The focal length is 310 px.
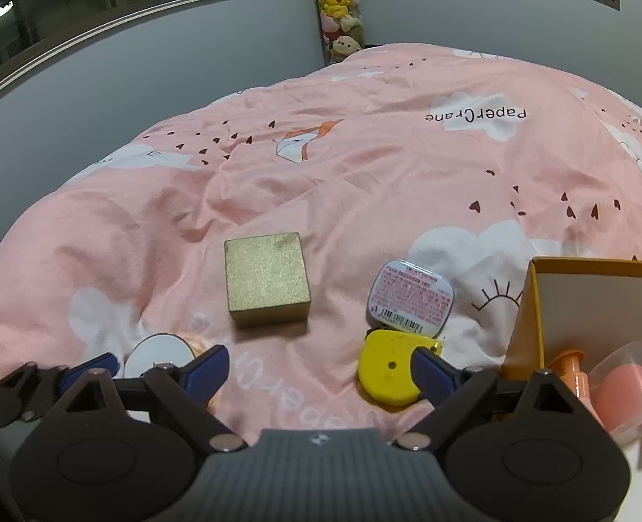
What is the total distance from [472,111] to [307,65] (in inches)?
65.76

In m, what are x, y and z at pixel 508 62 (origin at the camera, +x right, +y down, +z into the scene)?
(0.375, -0.404, 0.469)

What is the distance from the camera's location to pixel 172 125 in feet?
1.624

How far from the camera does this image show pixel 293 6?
4.652 feet

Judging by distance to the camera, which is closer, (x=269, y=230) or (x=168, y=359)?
(x=168, y=359)

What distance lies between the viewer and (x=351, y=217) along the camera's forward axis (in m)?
0.276

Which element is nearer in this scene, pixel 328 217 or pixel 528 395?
pixel 528 395

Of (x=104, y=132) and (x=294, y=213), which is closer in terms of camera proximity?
(x=294, y=213)

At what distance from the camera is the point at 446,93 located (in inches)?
18.09

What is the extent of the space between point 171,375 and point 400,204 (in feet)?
0.744

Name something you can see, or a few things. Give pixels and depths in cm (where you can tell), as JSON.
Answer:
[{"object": "gold cube box", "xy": [266, 279], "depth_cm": 22.0}, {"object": "orange box", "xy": [535, 310], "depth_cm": 12.6}, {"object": "yellow tape measure", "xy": [388, 372], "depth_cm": 19.4}, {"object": "labelled tin", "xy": [411, 297], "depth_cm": 21.5}, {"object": "orange bottle", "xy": [571, 366], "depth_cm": 15.9}, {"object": "clear case", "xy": [625, 388]}]

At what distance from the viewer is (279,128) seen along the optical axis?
0.484 meters

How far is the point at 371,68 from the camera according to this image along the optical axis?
0.722 metres

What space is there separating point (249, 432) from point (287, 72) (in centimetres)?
190.2

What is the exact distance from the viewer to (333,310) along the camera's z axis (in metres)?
0.240

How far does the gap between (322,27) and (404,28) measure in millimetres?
511

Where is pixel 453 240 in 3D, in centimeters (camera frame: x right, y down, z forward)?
(10.0, -1.6, 22.7)

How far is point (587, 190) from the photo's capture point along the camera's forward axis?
0.937 ft
